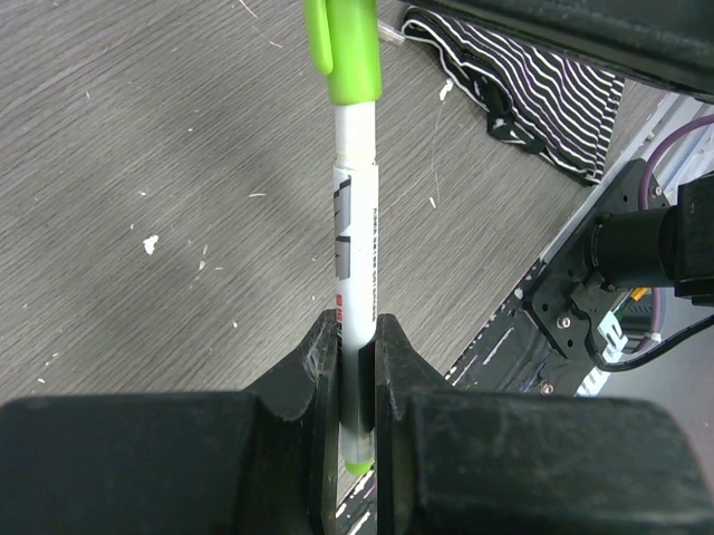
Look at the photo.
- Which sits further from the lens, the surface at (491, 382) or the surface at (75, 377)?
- The surface at (491, 382)
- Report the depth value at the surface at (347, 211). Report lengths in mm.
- 95 mm
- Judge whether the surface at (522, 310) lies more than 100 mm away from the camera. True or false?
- True
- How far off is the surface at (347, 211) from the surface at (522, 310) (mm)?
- 284 mm
